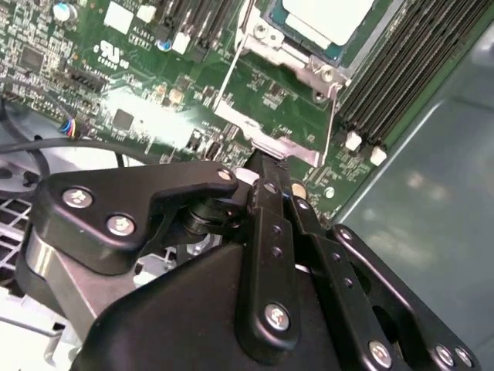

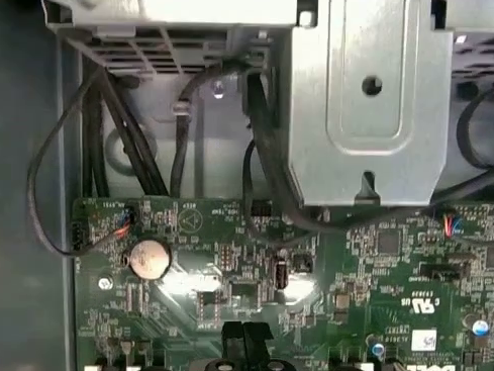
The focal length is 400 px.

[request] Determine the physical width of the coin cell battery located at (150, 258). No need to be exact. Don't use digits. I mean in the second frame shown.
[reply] two centimetres
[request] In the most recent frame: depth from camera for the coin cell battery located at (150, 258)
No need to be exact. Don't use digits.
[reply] twenty centimetres
